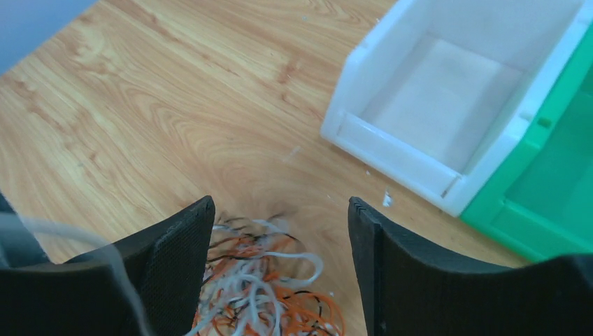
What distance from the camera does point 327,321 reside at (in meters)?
0.218

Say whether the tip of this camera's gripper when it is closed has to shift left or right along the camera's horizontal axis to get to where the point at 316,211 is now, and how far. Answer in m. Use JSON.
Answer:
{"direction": "right", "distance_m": 0.025}

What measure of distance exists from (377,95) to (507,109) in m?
0.105

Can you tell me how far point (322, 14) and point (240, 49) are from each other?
0.339 feet

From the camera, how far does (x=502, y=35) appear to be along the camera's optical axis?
0.860 ft

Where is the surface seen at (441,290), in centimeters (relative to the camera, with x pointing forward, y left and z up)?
(5.6, -2.8, -2.3)

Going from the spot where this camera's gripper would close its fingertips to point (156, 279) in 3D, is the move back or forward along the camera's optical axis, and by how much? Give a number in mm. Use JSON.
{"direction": "back", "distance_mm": 63}

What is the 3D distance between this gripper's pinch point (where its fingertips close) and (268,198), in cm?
11.7

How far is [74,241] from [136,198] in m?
0.066

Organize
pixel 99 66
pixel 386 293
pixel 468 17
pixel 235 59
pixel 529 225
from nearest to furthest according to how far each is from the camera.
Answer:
pixel 386 293, pixel 529 225, pixel 468 17, pixel 235 59, pixel 99 66

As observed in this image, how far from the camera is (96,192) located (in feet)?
0.962

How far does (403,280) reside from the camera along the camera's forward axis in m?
0.075

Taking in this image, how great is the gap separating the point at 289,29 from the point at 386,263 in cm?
31.9

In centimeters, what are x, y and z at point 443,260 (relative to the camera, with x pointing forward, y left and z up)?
(7.4, -3.7, -2.3)

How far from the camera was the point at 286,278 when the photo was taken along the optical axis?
23.5 centimetres

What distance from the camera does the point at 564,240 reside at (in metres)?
0.177

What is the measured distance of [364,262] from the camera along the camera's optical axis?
4.50 inches

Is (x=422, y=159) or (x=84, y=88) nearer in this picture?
(x=422, y=159)

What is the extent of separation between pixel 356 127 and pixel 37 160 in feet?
1.109

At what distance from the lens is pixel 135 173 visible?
295 millimetres

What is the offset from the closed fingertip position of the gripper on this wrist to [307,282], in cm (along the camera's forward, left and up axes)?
(8.2, -1.6, -7.0)

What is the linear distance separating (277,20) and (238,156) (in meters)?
0.179

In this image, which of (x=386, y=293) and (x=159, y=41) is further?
(x=159, y=41)

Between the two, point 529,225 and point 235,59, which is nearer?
point 529,225

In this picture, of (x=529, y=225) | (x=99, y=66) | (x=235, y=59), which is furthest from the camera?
(x=99, y=66)

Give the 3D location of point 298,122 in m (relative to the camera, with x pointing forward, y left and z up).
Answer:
(0.292, -0.004, 0.042)

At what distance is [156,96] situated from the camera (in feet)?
1.093
